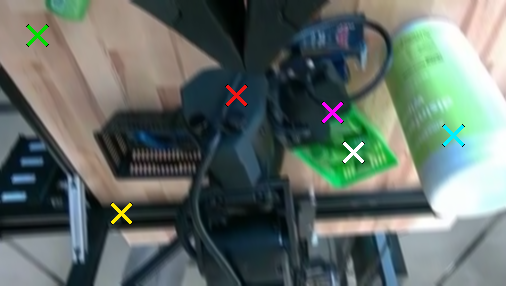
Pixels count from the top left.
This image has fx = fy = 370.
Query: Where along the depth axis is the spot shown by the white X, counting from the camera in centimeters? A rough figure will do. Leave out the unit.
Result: 51
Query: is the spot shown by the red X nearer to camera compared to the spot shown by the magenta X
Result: yes
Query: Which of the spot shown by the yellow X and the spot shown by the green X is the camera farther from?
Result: spot shown by the yellow X
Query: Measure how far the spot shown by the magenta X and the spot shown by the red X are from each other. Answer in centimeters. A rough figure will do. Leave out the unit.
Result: 12
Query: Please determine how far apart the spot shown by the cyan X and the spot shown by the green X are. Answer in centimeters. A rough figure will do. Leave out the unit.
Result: 48
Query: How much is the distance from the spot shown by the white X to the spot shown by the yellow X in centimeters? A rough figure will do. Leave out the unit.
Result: 49
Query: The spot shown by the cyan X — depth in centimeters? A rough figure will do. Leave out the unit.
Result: 32
